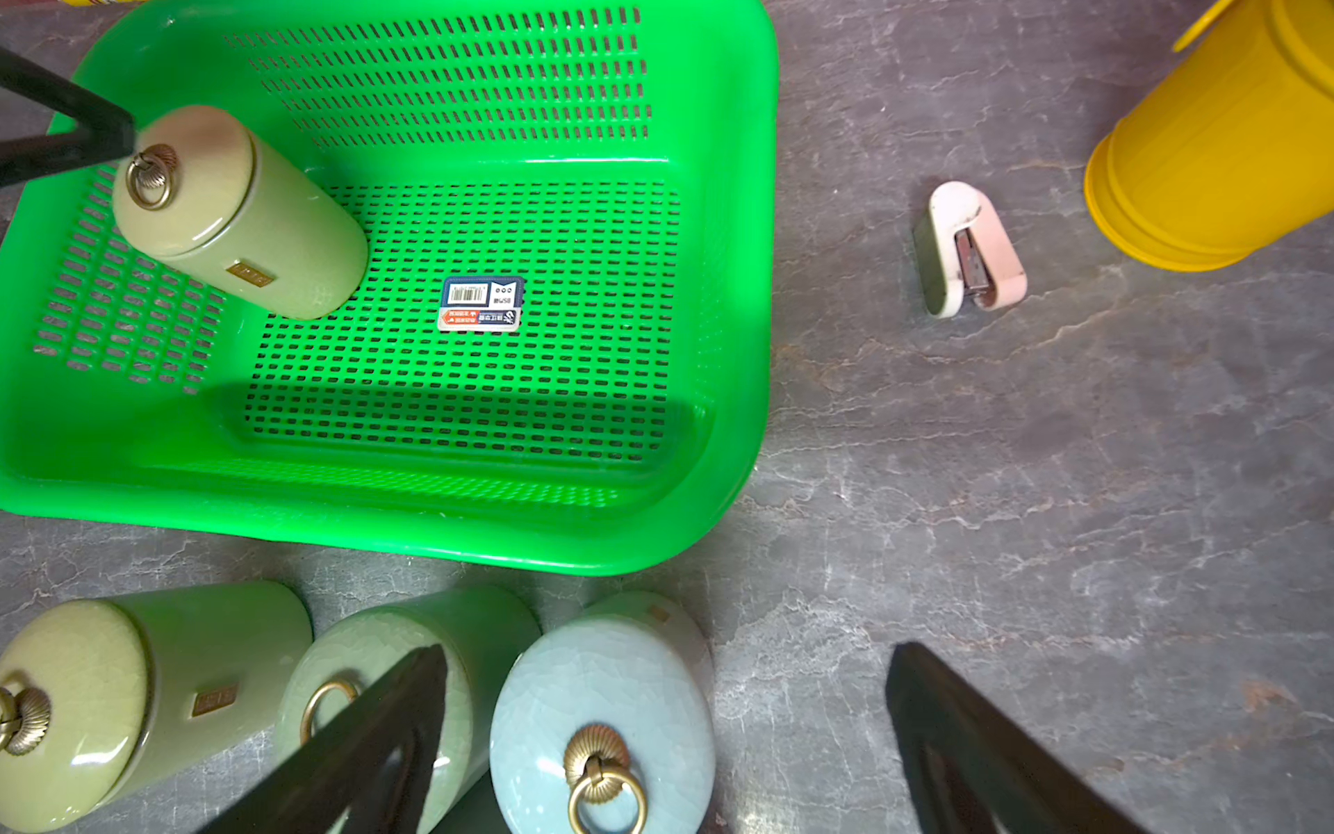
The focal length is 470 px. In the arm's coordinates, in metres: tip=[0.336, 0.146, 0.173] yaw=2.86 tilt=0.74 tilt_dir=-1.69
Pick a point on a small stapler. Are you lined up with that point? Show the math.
Small stapler: at (968, 249)
Where the gripper would land if lowered straight down: (704, 595)
Error right in the image ≈ 0.145 m
Error up in the image ≈ 0.169 m
Image right, in the arm's axes = (cos(yaw), sin(yaw)) = (cos(2.86), sin(2.86)) = (-0.961, 0.278)
Image up, in the arm's axes = (-sin(yaw), cos(yaw)) = (-0.278, -0.961)
Move = error right × image right + error up × image up = 0.145 × (-0.961, 0.278) + 0.169 × (-0.278, -0.961) = (-0.186, -0.122) m
Goal = tip + move = (0.336, 0.146) + (-0.186, -0.122) = (0.150, 0.024) m
Distance to move = √((-0.186)² + (-0.122)²) = 0.222 m
Lined up (within 0.02 m)? 0.222 ≥ 0.02, so no
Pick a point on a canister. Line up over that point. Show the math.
Canister: at (237, 217)
Where the gripper would land if lowered straight down: (704, 595)
Error right in the image ≈ -0.229 m
Error up in the image ≈ 0.172 m
Image right, in the arm's axes = (cos(yaw), sin(yaw)) = (cos(2.86), sin(2.86)) = (-0.961, 0.278)
Image up, in the arm's axes = (-sin(yaw), cos(yaw)) = (-0.278, -0.961)
Move = error right × image right + error up × image up = -0.229 × (-0.961, 0.278) + 0.172 × (-0.278, -0.961) = (0.172, -0.229) m
Goal = tip + move = (0.336, 0.146) + (0.172, -0.229) = (0.508, -0.083) m
Distance to move = √(0.172² + (-0.229)²) = 0.286 m
Lined up already (within 0.02 m)? 0.286 ≥ 0.02, so no
